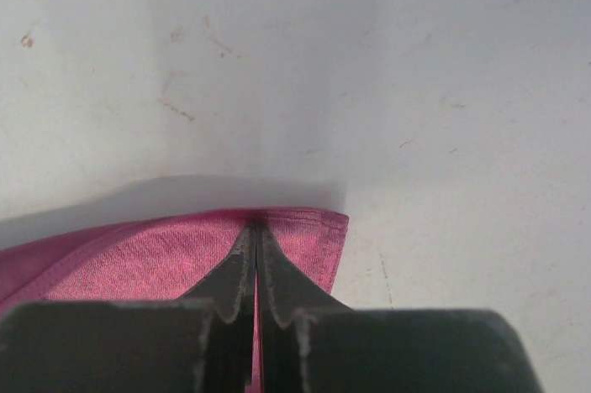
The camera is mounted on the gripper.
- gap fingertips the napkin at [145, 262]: 1.9 in
